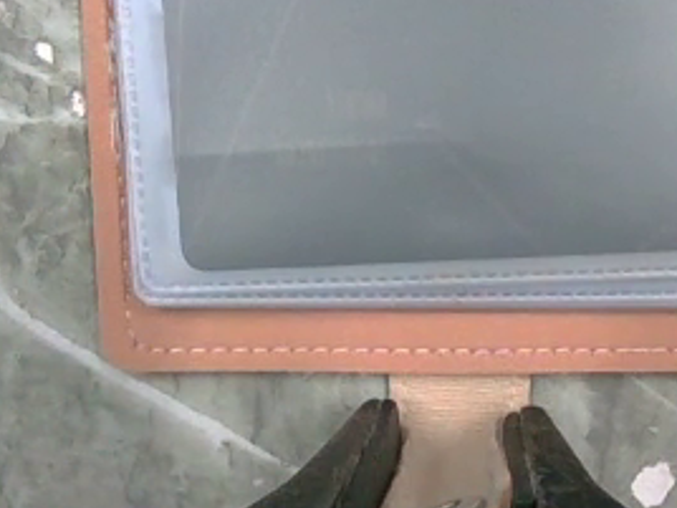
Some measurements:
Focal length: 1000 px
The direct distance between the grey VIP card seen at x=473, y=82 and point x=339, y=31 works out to 1.9 cm.
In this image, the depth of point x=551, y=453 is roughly 11.7 cm.
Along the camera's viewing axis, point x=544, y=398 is 15.0 cm out.
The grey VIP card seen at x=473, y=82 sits 13.1 cm from the camera.
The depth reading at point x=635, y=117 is 13.0 cm.
